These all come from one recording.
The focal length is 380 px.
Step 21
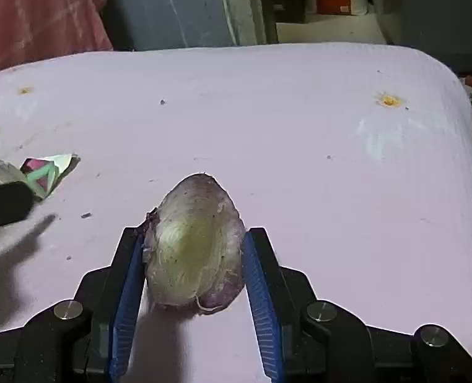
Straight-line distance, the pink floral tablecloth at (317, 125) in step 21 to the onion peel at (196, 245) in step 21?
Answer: 9.8 cm.
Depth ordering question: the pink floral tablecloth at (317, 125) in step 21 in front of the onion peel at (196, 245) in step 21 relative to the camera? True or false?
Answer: False.
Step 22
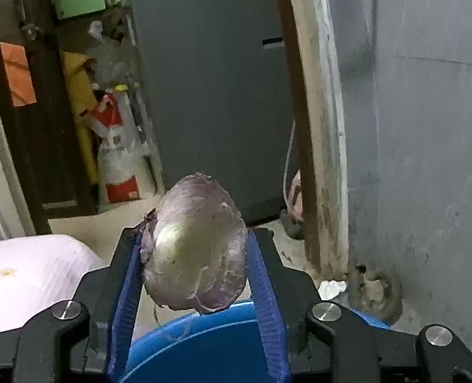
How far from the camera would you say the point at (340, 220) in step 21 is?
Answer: 13.9 cm.
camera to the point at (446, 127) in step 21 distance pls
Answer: 16.5 cm.
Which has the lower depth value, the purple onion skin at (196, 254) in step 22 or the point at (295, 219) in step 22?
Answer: The purple onion skin at (196, 254) in step 22.
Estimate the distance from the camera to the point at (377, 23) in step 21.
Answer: 128.7 cm.
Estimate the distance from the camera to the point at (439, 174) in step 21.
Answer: 14.5 cm.
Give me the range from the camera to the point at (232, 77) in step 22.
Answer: 108.4 cm.
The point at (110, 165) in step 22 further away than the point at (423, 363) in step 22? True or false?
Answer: True.
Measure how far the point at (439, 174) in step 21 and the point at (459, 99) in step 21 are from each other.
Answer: 8.3 cm.
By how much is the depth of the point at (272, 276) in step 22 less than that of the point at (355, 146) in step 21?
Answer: 6.9 cm.
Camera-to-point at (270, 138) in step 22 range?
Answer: 118.2 cm.
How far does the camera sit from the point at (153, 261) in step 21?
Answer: 11.4 cm.
